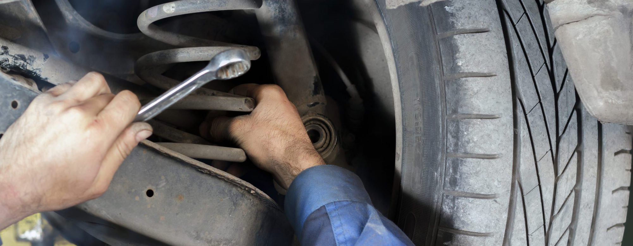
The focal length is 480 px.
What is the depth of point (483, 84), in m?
0.51
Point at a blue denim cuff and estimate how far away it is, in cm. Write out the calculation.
Location: (321, 192)
Opposite edges: (284, 206), (358, 177)
Size in the image = √((358 − 284)² + (206 − 177)²) = 79 px
Real size ≈ 9.4 cm
Depth = focal length × real size ÷ size in the image = 480 × 9.4 ÷ 79 = 57.1 cm
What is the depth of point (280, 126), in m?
0.67
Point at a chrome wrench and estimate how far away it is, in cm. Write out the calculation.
Location: (199, 79)
Opposite edges: (134, 118), (245, 54)
Size in the image = √((245 − 134)² + (118 − 54)²) = 128 px
Real size ≈ 10.8 cm
Depth = focal length × real size ÷ size in the image = 480 × 10.8 ÷ 128 = 40.5 cm
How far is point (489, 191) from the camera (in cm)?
51.8
